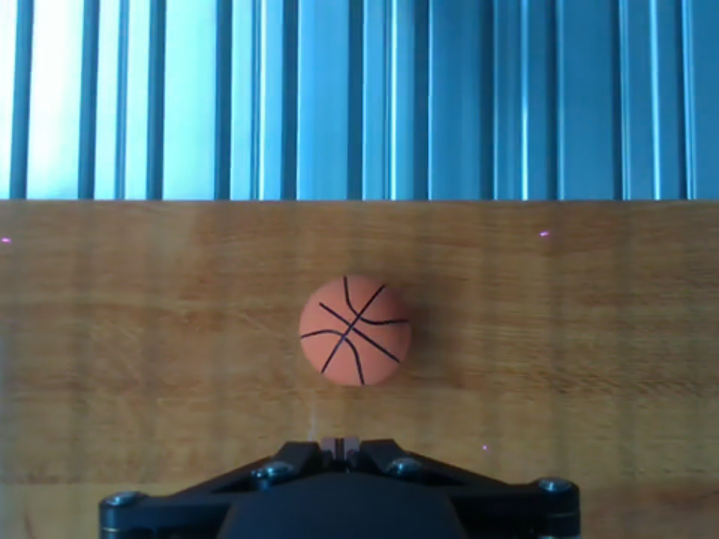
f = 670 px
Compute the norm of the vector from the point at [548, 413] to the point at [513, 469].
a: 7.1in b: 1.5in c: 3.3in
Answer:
b
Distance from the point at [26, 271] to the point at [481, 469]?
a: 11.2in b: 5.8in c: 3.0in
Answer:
a
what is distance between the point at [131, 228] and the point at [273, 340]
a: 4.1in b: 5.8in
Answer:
a
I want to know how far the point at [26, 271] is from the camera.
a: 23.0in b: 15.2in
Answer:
b
